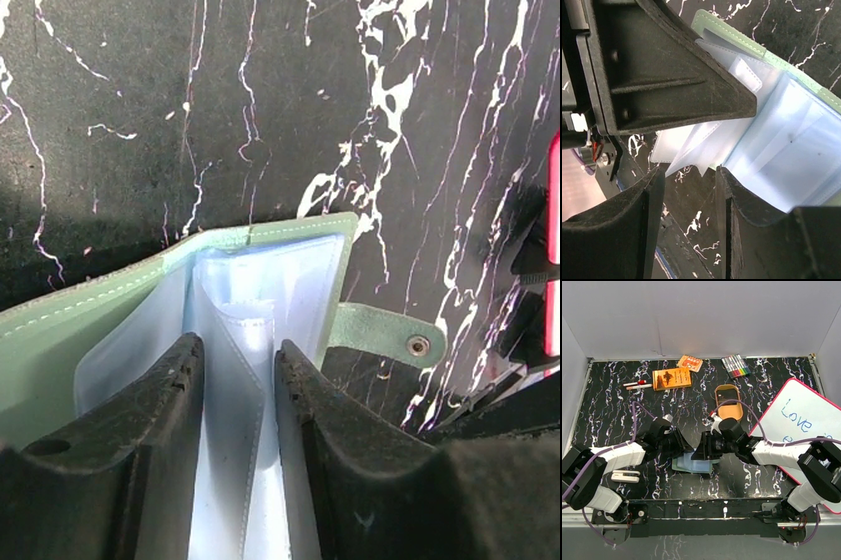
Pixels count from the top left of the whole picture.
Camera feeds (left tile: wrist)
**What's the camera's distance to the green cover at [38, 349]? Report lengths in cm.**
11.7 cm

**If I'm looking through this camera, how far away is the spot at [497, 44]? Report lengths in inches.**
9.8 in

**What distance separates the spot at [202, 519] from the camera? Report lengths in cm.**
14.3 cm

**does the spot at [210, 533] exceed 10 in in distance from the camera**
nope

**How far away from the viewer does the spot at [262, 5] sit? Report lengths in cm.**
14.3 cm

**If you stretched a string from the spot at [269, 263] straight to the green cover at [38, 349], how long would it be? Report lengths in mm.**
81 mm

